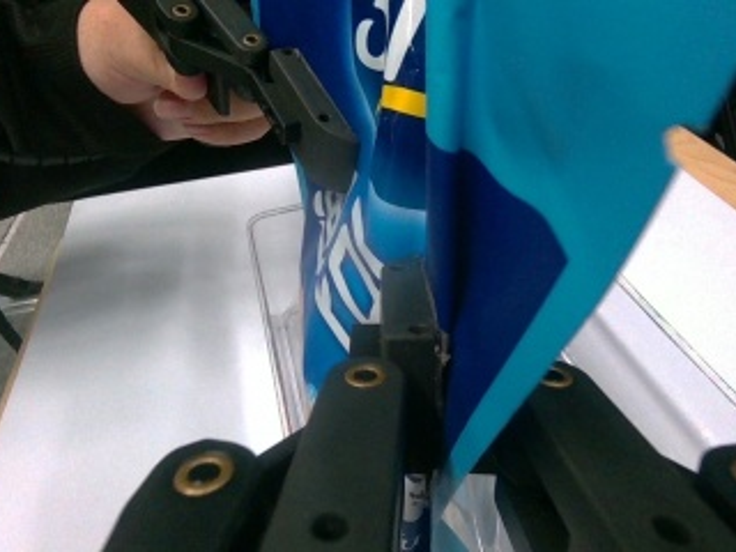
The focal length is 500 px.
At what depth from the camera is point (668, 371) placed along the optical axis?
0.268 meters

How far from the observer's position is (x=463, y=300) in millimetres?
74

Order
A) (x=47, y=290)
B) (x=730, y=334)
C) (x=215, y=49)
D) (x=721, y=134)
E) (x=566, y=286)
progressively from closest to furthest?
(x=566, y=286) → (x=215, y=49) → (x=730, y=334) → (x=47, y=290) → (x=721, y=134)

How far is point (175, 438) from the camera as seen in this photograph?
0.265 meters

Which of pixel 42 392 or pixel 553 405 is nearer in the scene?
pixel 553 405

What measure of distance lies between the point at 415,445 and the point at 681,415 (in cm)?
23.0

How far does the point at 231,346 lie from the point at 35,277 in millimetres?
1305

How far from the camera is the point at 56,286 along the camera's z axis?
1.187 feet

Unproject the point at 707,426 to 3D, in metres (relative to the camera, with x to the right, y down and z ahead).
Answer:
(0.169, 0.075, 0.244)

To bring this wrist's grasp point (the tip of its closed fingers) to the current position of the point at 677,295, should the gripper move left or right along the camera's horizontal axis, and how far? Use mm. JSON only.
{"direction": "right", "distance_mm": 183}

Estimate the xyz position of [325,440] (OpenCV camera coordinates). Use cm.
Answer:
(-0.5, 2.0, 6.1)

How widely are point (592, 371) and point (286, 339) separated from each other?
177 millimetres

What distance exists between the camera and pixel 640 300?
1.006ft

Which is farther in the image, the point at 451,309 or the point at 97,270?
the point at 97,270

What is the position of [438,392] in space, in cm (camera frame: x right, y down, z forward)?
(1.1, 1.8, 7.9)

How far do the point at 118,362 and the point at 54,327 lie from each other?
6.3cm

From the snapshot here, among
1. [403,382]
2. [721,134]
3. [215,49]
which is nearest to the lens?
[403,382]

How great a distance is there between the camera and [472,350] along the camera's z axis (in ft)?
0.228

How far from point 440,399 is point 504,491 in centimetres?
1.6

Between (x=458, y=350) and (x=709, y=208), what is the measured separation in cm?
38.3

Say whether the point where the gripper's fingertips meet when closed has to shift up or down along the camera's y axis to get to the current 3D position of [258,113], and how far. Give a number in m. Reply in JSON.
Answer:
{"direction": "up", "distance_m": 0.079}

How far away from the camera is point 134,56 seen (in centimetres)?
19.9

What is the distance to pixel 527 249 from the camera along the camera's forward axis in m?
0.054

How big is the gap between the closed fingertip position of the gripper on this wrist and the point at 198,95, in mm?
138

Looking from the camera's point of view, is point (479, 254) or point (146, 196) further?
point (146, 196)

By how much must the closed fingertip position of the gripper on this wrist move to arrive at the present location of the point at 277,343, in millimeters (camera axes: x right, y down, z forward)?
(-66, 35, 192)

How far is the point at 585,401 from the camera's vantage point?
0.068 meters
